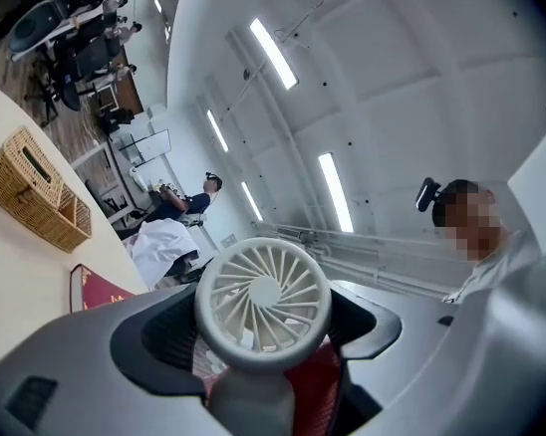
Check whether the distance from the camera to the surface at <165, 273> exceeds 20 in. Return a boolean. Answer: True
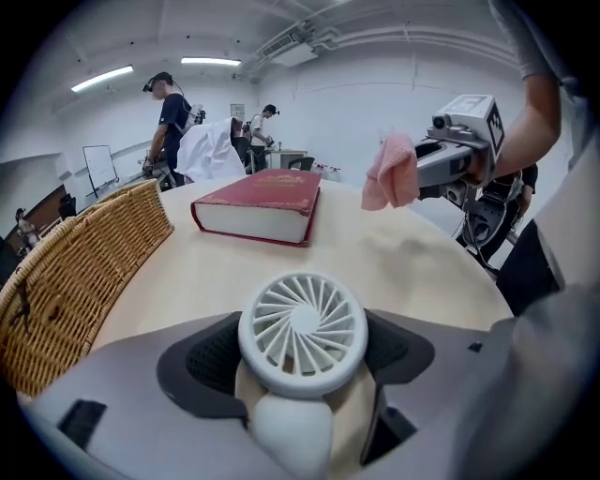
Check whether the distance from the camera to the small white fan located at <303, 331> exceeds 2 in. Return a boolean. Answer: True
